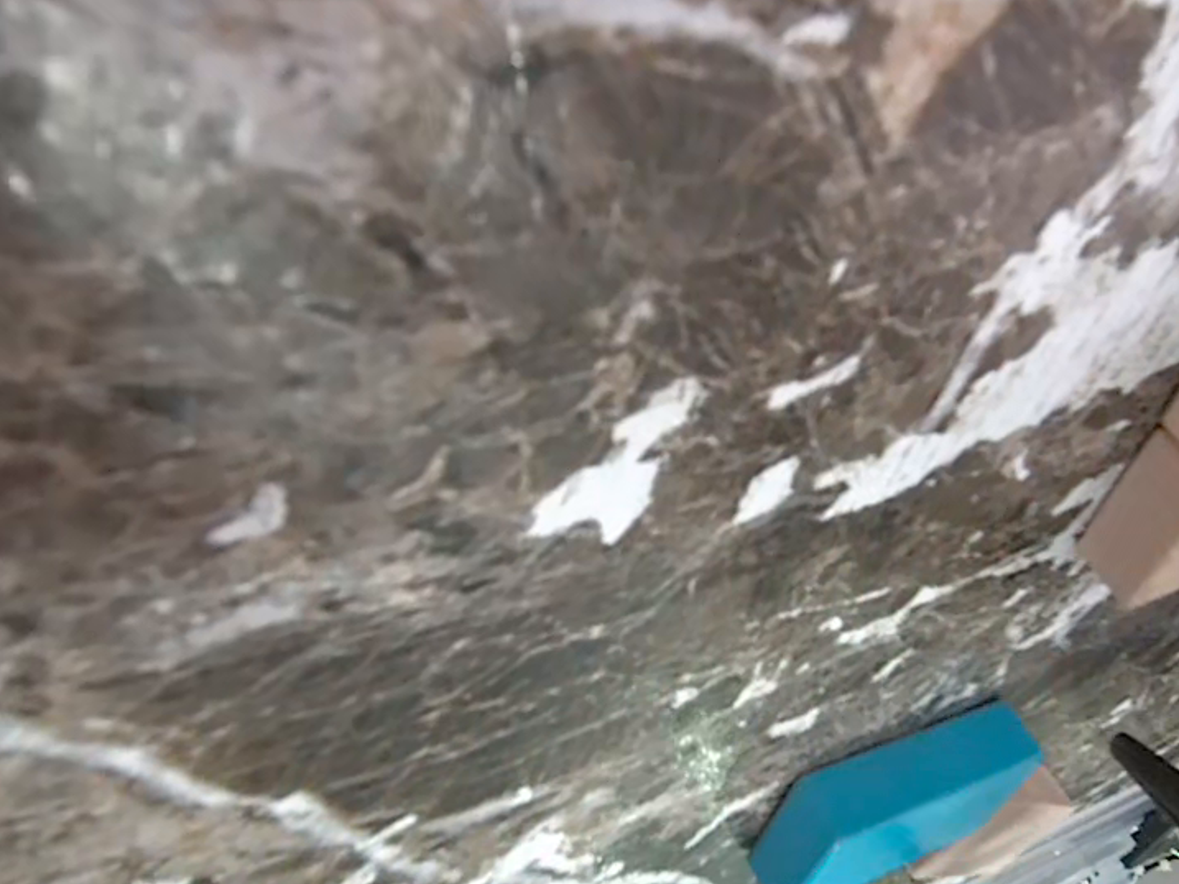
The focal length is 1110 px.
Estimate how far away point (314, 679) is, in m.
0.113
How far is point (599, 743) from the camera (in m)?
0.156
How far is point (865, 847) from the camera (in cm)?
21.4
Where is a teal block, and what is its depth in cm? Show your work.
Position in the image: (901, 799)
Edge pixels: (754, 867), (1033, 739)
Size in the image = sqrt((1033 - 754)^2 + (867 - 739)^2) = 307 px
Real size ≈ 6.4 cm
Depth = focal length * real size / size in the image = 1110 * 6.4 / 307 = 23.1 cm
